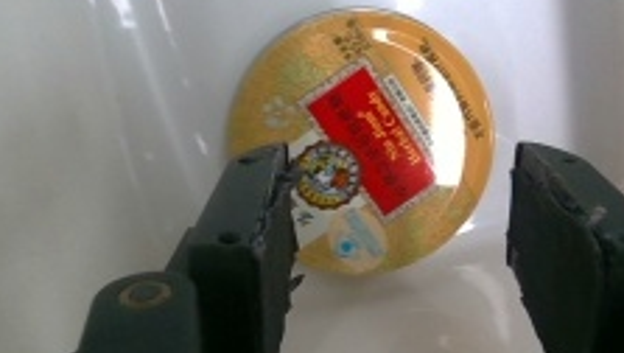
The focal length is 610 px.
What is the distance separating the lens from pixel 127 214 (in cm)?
18.4

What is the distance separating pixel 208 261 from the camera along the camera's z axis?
76 mm

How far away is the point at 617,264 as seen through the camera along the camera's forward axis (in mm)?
71

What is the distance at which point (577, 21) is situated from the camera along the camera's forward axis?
177 millimetres

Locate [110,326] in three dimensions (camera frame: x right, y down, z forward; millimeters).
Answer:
(-21, 16, 66)

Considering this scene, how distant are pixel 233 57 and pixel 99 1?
0.128ft

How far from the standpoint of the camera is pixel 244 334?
0.254 ft

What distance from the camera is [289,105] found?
0.158 meters

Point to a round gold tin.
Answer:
(379, 124)

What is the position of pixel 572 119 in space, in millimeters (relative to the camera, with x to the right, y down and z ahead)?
(82, -18, 185)

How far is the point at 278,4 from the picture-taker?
0.564ft

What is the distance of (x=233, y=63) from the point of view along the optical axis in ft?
0.577

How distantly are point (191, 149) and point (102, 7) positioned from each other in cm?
4.6

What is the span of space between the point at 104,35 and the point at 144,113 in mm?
24

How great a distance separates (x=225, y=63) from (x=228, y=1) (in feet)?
0.056
